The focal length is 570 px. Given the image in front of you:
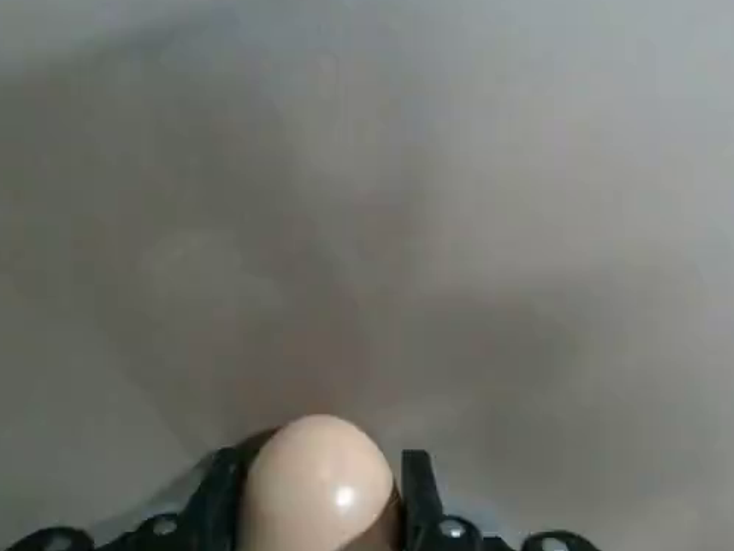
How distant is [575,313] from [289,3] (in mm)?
106

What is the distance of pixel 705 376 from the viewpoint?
0.563 feet

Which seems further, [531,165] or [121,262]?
[531,165]

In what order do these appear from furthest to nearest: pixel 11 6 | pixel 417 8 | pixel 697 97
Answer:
1. pixel 697 97
2. pixel 417 8
3. pixel 11 6

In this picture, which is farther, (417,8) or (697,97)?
(697,97)

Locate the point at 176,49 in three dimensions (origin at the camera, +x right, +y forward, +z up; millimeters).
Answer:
(-39, 118, 47)

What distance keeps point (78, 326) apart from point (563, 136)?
12.4cm

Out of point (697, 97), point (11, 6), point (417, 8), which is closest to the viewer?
point (11, 6)

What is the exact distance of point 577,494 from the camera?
6.73 inches

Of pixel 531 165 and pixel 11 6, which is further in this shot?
pixel 531 165

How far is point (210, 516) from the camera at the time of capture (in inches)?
4.46

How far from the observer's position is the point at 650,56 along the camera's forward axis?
14.7cm

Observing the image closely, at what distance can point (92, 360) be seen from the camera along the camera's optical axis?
0.416 ft

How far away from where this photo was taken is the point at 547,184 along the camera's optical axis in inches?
5.82

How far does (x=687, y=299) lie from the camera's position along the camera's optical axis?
0.536ft

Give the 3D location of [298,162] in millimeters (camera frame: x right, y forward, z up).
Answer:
(-16, 130, 25)

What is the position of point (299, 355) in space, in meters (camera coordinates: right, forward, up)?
(-0.017, 0.140, -0.020)

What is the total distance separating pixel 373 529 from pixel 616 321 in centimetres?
8.7

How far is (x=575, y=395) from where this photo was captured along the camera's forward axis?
6.36 inches

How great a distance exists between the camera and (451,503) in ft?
0.53

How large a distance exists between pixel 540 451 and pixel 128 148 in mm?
134

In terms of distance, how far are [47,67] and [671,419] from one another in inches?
7.36

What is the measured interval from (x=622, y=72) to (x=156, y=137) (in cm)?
11.4
